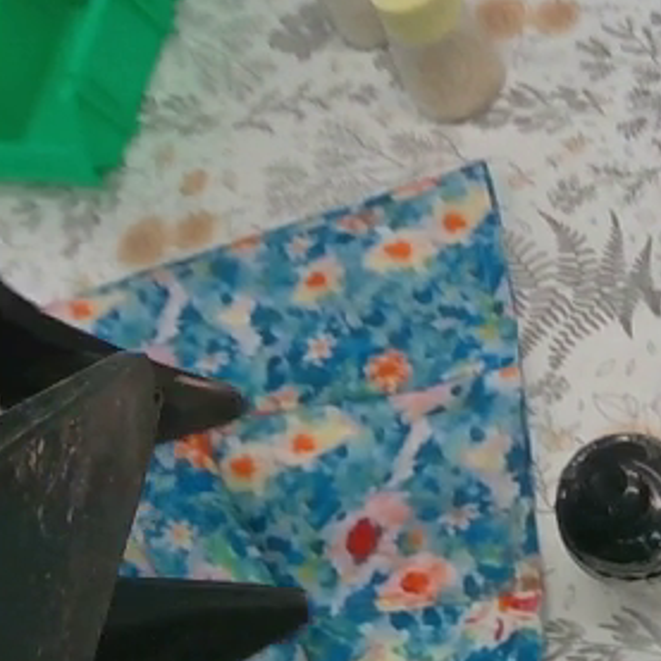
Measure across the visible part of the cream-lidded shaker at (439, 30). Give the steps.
Actual size ≈ 5.6 cm
Endpoints: (392, 59), (471, 11)
Apparent size = √((471 - 392)² + (59 - 11)²) = 92 px
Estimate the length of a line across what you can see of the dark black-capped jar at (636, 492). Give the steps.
Actual size ≈ 5.8 cm
Endpoints: (604, 579), (656, 440)
Apparent size = √((656 - 604)² + (579 - 440)²) = 148 px
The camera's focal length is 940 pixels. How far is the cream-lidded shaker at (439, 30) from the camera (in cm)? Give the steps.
Distance from the camera = focal length × actual size / apparent size = 940 × 5.6 / 92 = 57.2 cm
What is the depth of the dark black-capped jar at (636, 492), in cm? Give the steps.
Distance from the camera = focal length × actual size / apparent size = 940 × 5.8 / 148 = 36.8 cm
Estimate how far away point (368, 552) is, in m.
0.489
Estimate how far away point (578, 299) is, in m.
0.528
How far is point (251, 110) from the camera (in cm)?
66.8
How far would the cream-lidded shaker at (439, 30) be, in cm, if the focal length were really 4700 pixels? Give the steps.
Distance from the camera = focal length × actual size / apparent size = 4700 × 5.6 / 92 = 286.1 cm
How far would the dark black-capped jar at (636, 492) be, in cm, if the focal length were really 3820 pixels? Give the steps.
Distance from the camera = focal length × actual size / apparent size = 3820 × 5.8 / 148 = 149.7 cm
